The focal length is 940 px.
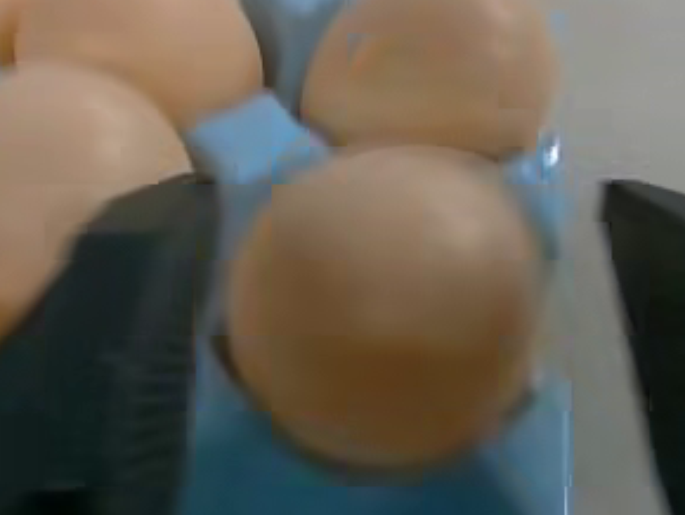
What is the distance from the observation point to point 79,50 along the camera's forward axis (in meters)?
0.143

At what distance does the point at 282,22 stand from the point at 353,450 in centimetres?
8.2

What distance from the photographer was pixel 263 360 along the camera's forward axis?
0.109 m

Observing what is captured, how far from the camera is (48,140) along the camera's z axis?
0.122 metres

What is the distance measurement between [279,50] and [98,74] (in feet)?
0.126

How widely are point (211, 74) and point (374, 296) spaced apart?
0.198ft

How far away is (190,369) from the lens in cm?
9.1

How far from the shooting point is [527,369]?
10.6 cm

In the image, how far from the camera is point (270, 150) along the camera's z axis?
0.134 m

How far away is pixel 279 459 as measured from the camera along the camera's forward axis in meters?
0.112

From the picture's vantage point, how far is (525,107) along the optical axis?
139mm

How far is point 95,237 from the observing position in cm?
8.5

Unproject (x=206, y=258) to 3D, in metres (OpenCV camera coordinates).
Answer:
(-0.014, 0.000, 0.099)

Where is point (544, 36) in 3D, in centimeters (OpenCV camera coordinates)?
(3.2, -3.5, 14.3)

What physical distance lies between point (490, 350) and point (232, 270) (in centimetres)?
3.3

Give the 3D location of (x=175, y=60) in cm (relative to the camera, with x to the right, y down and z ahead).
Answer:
(-2.6, -3.1, 14.4)

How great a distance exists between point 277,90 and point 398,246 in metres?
0.066

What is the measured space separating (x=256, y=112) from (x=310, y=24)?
0.025 m
